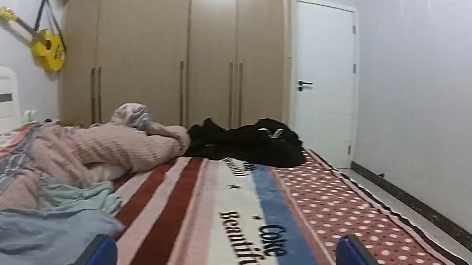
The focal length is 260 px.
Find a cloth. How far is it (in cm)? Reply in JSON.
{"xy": [255, 144], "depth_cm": 120.1}
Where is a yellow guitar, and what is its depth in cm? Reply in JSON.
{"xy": [48, 48], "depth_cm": 174.0}
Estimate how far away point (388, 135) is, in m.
2.241
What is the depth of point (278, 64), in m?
2.159
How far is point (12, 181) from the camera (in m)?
0.581
